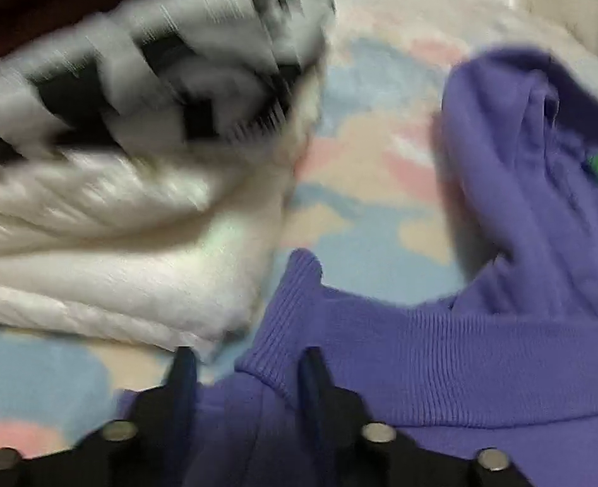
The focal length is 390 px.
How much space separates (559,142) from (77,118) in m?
0.303

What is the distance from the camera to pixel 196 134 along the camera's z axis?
0.106m

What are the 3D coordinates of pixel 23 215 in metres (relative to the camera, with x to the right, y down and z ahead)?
(-0.089, -0.010, 0.103)

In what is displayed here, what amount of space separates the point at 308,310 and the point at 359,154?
0.130 metres

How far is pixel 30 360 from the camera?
4.90 inches

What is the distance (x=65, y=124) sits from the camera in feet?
0.302

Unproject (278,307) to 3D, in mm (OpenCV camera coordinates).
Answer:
(-7, 22, 133)

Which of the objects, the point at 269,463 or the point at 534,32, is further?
the point at 534,32

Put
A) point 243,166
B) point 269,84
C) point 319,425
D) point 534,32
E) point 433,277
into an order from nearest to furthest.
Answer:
1. point 319,425
2. point 269,84
3. point 243,166
4. point 433,277
5. point 534,32

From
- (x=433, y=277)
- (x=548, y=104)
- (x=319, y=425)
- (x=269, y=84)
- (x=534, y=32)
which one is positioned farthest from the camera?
(x=534, y=32)

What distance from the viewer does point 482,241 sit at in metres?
0.196

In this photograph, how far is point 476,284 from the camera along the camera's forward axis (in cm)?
15.8

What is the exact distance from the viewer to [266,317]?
0.129m

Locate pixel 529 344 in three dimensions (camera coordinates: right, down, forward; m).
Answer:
(0.091, 0.037, 0.128)

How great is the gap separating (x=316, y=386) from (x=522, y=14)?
110.4 centimetres

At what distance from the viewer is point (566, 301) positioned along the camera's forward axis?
0.146 meters

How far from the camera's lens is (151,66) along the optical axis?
0.290 feet

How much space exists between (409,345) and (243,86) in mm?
100

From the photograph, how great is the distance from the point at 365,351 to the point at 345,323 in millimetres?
13

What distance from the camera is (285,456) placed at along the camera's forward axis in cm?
9.8

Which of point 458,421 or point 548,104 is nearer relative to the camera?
point 458,421

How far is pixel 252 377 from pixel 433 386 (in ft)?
0.201

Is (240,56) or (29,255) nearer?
(240,56)
